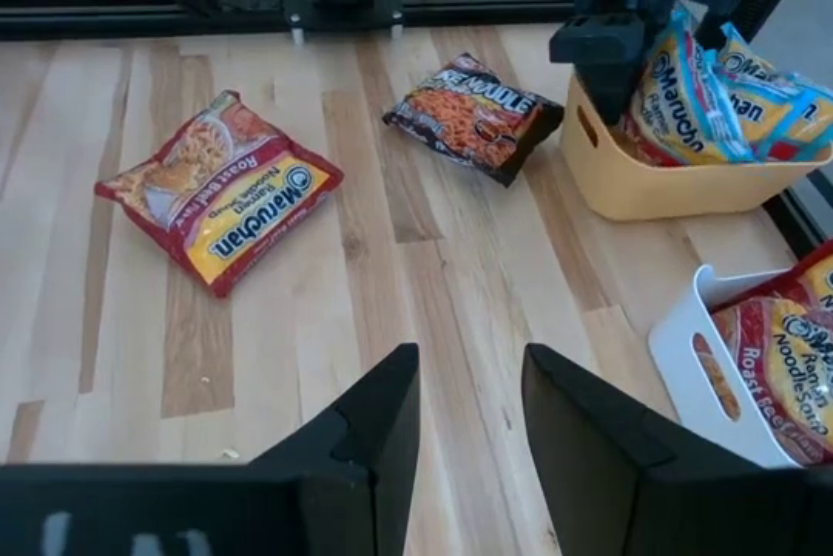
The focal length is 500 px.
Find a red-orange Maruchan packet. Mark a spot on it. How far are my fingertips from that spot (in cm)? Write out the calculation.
Where the fingertips would meet: pixel (473, 366), depth ≈ 10.9 cm
Red-orange Maruchan packet: pixel (232, 183), depth ≈ 38.4 cm
Forward = object depth − fingertip depth = 38.4 − 10.9 = 27.5 cm
Right of the fingertips ≈ -15.8 cm
Down from the fingertips ≈ -9.4 cm
Total distance = √(forward² + right² + down²) = √(27.5² + (-15.8)² + (-9.4)²) = 33.1 cm
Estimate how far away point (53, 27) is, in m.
0.494
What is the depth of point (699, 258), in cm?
44.4
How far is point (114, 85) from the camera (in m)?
0.476
